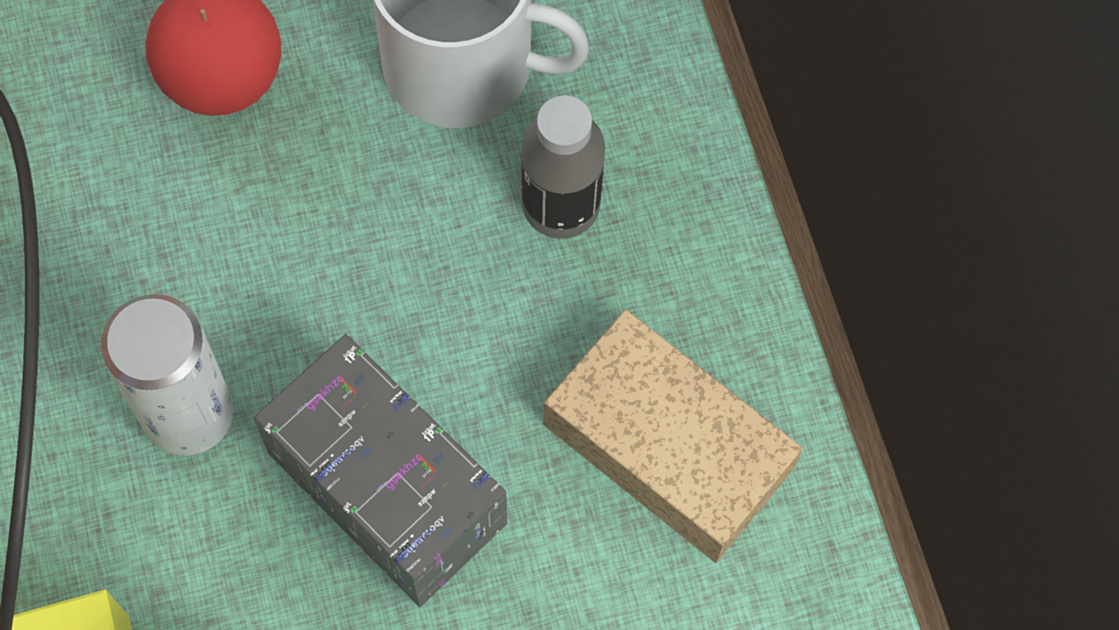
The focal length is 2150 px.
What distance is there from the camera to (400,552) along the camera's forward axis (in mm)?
1145

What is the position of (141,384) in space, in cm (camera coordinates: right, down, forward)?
(-21.6, 3.6, 111.4)

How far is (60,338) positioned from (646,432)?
1.150 ft

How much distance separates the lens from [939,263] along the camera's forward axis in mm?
1683

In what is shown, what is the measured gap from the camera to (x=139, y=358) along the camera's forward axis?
1116 mm

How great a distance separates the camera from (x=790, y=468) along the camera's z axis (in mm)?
1217

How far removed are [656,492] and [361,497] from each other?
16.3 cm

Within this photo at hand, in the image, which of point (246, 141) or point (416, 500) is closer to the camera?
point (416, 500)

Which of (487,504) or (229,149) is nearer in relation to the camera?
(487,504)

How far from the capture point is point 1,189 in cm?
129.1

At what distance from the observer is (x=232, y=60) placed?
1.250 m

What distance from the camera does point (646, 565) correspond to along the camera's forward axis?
1.220 meters

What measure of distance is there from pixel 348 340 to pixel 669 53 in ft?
0.960

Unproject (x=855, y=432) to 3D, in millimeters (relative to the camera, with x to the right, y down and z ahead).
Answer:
(278, 111, 2015)

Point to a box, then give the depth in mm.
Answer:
(671, 435), 1198 mm

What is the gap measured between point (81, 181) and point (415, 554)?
13.07 inches

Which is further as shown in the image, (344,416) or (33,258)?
(344,416)

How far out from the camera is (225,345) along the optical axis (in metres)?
1.260
